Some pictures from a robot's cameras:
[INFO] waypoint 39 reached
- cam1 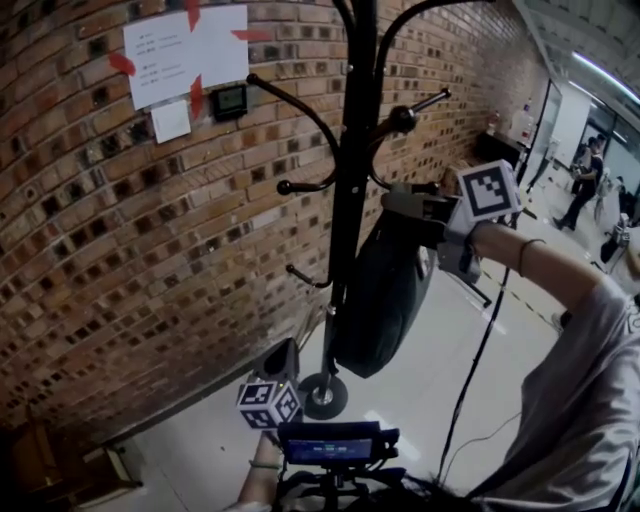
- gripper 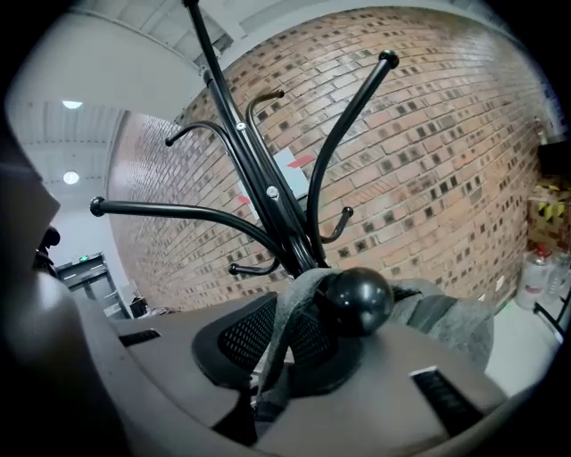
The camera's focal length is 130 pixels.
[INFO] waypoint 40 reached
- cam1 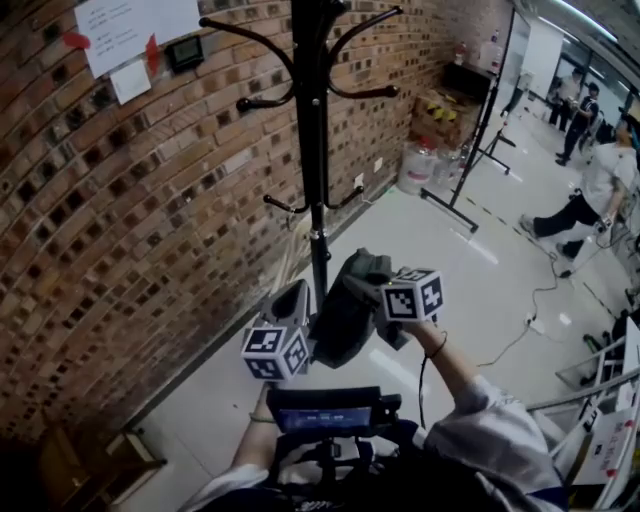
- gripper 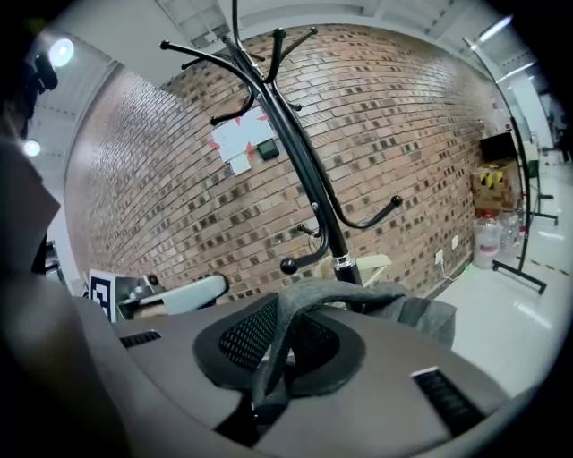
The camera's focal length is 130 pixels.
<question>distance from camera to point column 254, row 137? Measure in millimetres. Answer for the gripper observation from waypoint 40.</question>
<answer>604 mm.</answer>
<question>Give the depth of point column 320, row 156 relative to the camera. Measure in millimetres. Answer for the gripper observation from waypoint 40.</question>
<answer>607 mm.</answer>
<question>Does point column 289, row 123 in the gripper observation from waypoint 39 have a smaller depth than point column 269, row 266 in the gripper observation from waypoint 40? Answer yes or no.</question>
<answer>Yes.</answer>
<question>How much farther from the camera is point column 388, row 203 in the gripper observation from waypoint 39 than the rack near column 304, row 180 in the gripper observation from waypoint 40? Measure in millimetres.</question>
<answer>218 mm.</answer>
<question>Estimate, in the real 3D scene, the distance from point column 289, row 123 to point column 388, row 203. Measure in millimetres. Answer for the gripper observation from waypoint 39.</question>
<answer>535 mm.</answer>
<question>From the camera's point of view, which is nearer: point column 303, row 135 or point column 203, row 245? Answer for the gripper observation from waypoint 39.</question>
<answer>Point column 303, row 135.</answer>
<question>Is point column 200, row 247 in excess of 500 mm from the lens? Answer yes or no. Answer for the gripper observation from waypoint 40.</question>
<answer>Yes.</answer>
